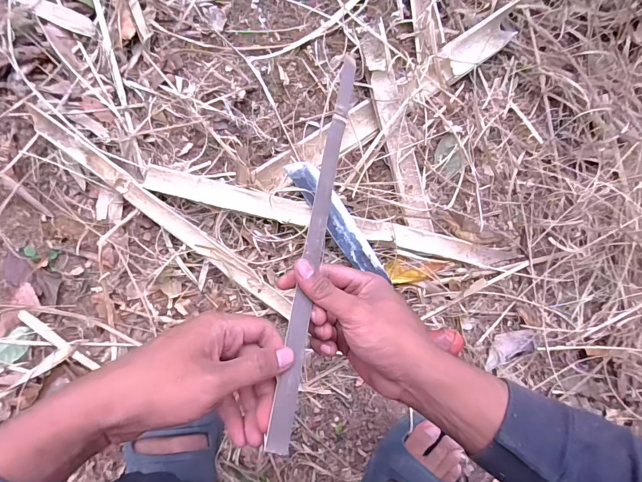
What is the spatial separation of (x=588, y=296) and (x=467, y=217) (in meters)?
0.226

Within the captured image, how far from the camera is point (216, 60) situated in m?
0.513

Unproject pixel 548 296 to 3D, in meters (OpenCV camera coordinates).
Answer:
(0.350, 0.084, 0.571)

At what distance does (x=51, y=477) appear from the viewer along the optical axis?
0.696 ft

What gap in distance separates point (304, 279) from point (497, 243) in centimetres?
40.3

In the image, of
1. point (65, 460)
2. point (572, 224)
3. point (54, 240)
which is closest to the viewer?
point (65, 460)

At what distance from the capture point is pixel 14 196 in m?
0.474

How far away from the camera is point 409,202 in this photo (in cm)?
54.7

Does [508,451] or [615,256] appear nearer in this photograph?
[508,451]

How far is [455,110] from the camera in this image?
55.3cm

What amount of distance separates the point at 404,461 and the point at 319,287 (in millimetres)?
327

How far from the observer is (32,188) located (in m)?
0.477

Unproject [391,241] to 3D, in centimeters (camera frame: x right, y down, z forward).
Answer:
(10.0, 0.1, 52.5)

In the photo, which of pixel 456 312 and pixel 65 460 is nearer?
pixel 65 460

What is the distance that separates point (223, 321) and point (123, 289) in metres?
0.314

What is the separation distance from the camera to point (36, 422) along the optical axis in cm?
20.4

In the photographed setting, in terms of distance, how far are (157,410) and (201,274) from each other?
309 mm

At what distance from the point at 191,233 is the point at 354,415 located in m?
0.340

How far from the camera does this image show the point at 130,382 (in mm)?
214

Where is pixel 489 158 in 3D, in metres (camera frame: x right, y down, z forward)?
(0.255, -0.125, 0.563)

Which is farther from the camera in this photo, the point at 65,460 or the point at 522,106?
the point at 522,106

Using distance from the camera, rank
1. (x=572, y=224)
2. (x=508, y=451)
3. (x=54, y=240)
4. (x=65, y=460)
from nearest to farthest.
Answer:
(x=65, y=460)
(x=508, y=451)
(x=54, y=240)
(x=572, y=224)

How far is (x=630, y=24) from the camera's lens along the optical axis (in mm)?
583
